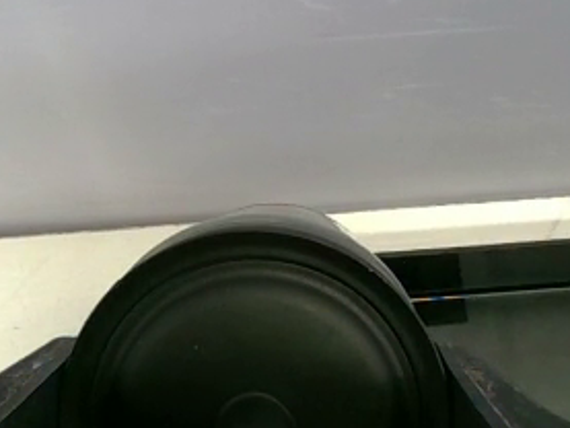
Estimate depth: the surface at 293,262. 11.9 centimetres
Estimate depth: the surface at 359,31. 23.6 centimetres
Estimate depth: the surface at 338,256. 12.1 centimetres
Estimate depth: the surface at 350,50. 24.3 centimetres
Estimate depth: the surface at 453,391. 12.6 centimetres
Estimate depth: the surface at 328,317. 11.8 centimetres
